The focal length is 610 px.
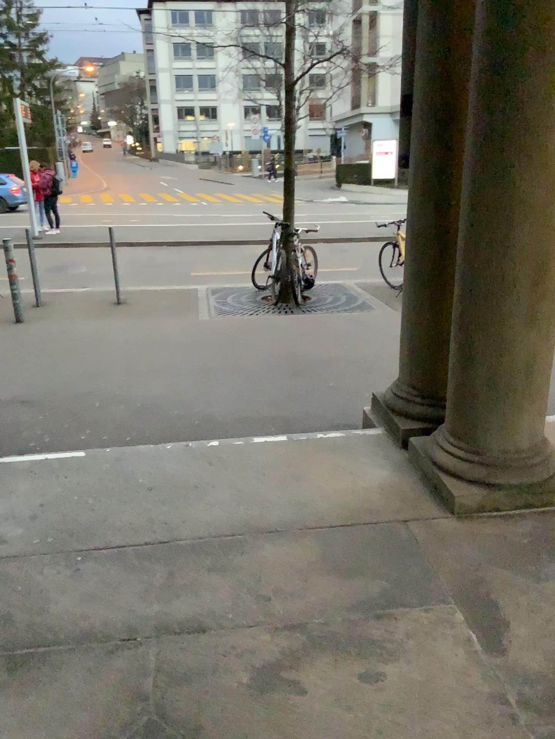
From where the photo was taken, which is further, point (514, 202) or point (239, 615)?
point (514, 202)

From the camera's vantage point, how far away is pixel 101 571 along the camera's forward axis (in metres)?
2.25

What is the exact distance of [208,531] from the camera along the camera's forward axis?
2.50 meters

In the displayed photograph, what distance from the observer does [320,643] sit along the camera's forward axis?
1.90m

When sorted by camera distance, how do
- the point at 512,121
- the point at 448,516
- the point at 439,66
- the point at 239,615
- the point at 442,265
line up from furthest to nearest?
the point at 442,265 → the point at 439,66 → the point at 448,516 → the point at 512,121 → the point at 239,615

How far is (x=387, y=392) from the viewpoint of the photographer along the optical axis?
3.37 metres

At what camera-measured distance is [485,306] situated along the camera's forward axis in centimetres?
248

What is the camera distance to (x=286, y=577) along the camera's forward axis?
2.21 metres

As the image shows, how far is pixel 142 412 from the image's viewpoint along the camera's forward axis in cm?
422

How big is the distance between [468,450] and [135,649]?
158cm

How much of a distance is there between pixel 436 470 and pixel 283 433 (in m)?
1.43

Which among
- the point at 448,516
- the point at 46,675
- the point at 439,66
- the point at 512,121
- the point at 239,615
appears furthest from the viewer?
the point at 439,66

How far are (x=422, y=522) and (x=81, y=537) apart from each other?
1.39 m

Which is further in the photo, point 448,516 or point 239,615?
point 448,516

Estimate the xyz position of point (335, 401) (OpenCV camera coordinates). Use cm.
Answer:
(43, 29, 443)

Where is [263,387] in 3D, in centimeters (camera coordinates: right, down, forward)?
(-10, 19, 465)

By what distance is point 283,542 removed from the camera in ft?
7.93

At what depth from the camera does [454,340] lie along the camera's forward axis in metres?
2.60

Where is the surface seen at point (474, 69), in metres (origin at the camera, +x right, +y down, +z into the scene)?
(0.74, -1.09, 2.29)

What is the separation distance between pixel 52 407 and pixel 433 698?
334 centimetres

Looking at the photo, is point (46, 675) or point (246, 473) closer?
point (46, 675)

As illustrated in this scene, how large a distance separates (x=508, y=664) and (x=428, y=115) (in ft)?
7.62

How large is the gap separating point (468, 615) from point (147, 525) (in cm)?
129
